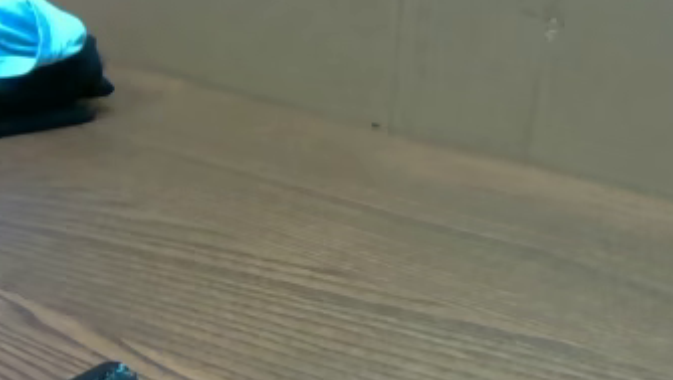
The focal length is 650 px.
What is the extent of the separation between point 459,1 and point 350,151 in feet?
0.59

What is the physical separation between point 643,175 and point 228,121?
0.42 meters

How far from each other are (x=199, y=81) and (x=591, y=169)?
46.7cm

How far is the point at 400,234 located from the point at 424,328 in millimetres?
114

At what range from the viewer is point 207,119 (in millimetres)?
704

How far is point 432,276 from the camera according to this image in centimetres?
46.0

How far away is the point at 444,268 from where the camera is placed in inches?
18.43

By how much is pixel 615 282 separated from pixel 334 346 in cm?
21.4

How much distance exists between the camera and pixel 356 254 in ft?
1.58

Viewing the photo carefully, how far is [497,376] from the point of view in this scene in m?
0.37

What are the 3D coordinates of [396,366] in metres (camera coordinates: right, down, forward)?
(0.036, 0.102, 0.379)

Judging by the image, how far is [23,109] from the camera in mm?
643

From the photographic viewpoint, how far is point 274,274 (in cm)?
46.0

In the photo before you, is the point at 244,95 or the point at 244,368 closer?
the point at 244,368

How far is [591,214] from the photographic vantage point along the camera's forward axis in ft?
1.79

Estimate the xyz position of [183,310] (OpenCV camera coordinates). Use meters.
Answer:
(-0.091, 0.074, 0.424)

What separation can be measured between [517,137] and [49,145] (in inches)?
17.09

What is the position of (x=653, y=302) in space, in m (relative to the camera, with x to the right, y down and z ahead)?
(0.223, 0.080, 0.433)

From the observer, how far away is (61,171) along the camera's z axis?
22.97 inches

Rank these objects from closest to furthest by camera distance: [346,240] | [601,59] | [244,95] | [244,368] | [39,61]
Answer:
[244,368] < [346,240] < [601,59] < [39,61] < [244,95]

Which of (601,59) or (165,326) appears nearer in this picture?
(165,326)

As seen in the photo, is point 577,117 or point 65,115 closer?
point 577,117

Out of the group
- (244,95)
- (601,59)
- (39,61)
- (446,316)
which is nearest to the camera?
(446,316)
